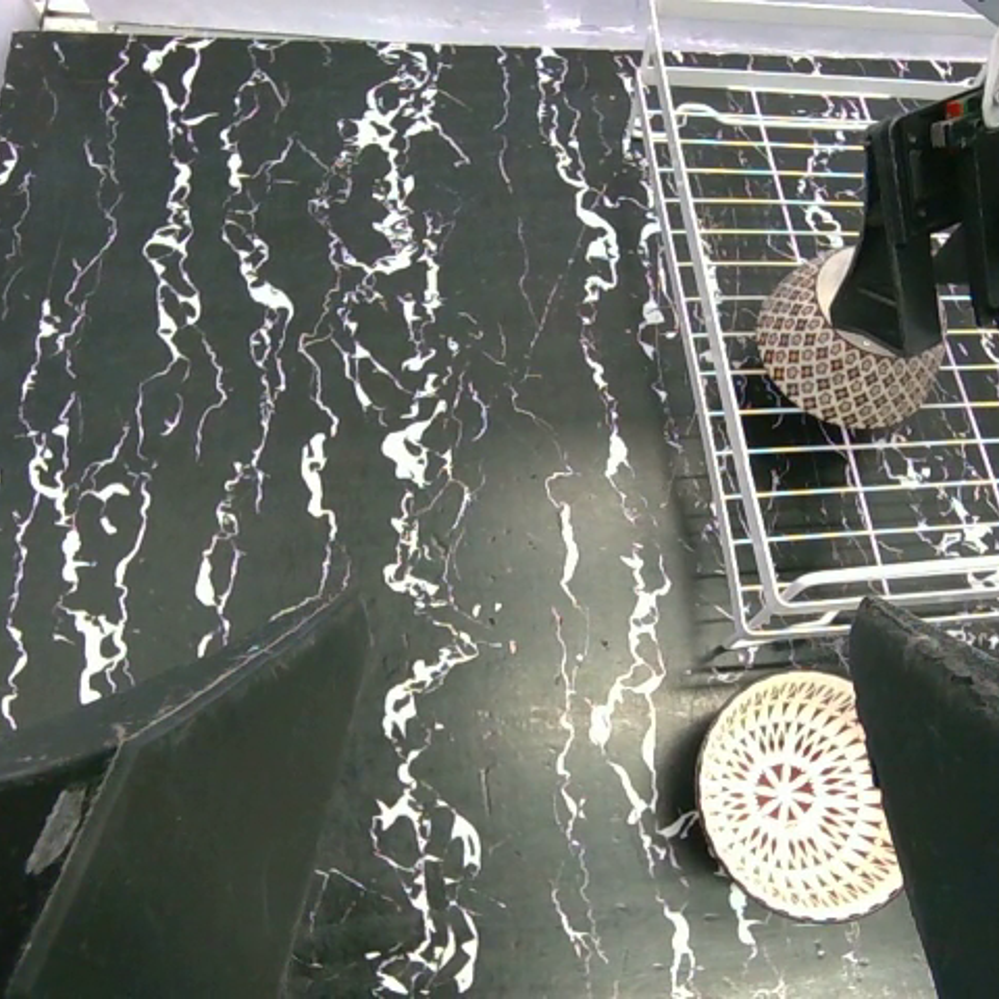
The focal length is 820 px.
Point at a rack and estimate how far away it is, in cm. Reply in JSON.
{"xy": [719, 500], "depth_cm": 47.7}
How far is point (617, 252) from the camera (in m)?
0.56
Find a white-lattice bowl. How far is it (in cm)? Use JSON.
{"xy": [798, 791], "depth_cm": 42.5}
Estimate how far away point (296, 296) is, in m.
0.51
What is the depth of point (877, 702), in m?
0.14
